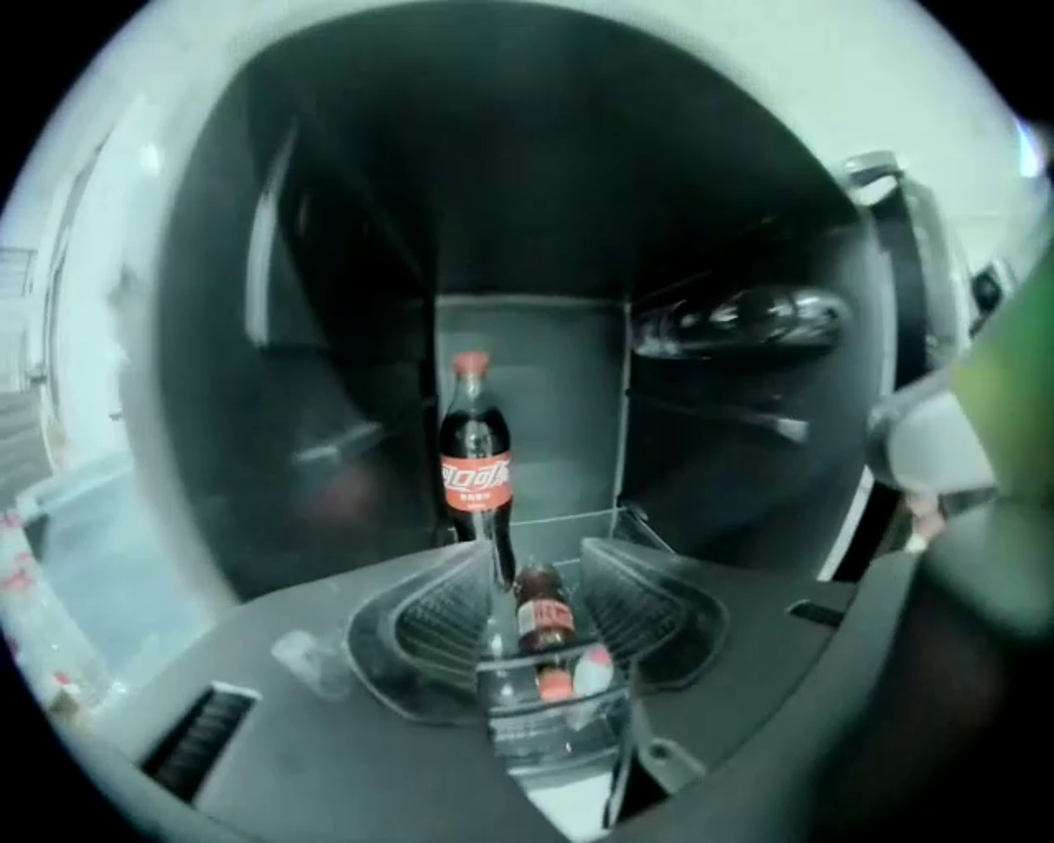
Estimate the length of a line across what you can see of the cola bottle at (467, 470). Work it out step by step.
Physical span ≈ 5.7 cm
Opposite edges: (442, 472), (510, 469)
Span in pixels = √((510 − 442)² + (472 − 469)²) = 68 px
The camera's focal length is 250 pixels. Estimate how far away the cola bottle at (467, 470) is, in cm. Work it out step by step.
Distance from the camera = focal length × physical span ÷ span in pixels = 250 × 5.7 ÷ 68 = 21.0 cm
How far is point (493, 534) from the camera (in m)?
0.204
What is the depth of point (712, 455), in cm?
22.6
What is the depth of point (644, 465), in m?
0.349
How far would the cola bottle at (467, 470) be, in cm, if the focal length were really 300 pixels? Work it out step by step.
Distance from the camera = focal length × physical span ÷ span in pixels = 300 × 5.7 ÷ 68 = 25.1 cm
